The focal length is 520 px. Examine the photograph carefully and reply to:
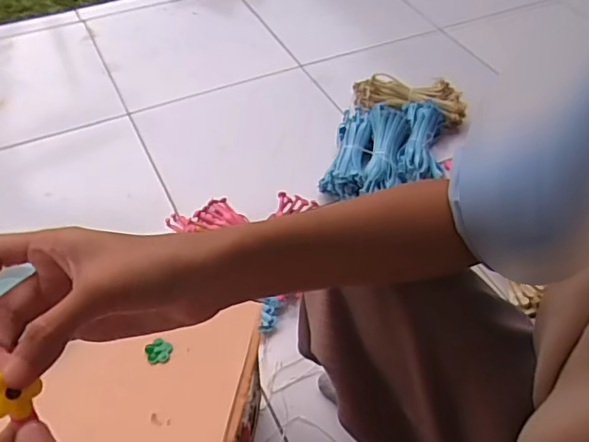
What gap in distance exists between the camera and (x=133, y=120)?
105.0 centimetres

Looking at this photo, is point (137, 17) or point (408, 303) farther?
point (137, 17)

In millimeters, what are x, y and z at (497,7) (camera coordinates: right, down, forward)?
(605, -634, 1552)

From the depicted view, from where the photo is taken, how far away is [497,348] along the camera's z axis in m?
0.406

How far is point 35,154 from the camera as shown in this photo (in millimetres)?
989

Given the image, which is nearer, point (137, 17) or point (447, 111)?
point (447, 111)

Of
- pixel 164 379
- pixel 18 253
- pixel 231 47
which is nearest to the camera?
pixel 18 253

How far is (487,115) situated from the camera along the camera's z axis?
137.2 cm

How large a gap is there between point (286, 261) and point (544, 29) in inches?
50.21

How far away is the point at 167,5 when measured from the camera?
4.152ft

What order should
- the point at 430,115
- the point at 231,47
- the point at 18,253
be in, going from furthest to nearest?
the point at 231,47 → the point at 430,115 → the point at 18,253

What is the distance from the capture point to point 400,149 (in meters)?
0.911

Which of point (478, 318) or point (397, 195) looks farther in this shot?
point (478, 318)

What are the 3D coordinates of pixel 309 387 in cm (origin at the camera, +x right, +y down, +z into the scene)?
(2.0, 22.0, 69.5)

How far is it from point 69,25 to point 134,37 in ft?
0.509

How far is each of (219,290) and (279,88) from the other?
2.918 ft

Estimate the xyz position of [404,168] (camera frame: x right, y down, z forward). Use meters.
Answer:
(0.186, -0.089, 0.881)

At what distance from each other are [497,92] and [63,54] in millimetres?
1062

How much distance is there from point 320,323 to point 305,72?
2.636 ft

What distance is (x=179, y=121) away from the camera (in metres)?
1.100

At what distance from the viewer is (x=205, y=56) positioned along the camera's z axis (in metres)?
1.256

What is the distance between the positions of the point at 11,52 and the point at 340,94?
733mm

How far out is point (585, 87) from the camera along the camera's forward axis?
1377mm
